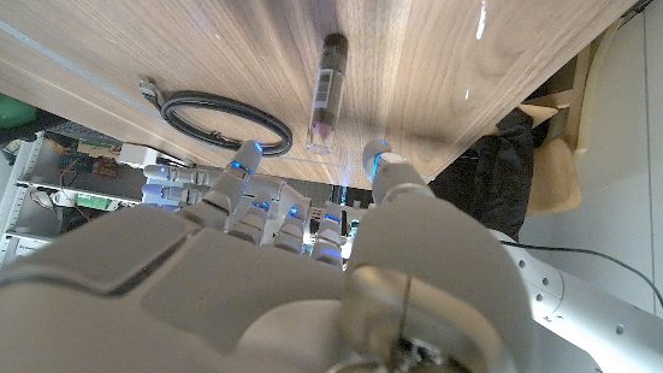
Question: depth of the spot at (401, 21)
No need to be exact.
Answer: roughly 0.16 metres

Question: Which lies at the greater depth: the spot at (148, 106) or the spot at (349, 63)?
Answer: the spot at (148, 106)

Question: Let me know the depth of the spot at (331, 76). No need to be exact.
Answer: roughly 0.18 metres

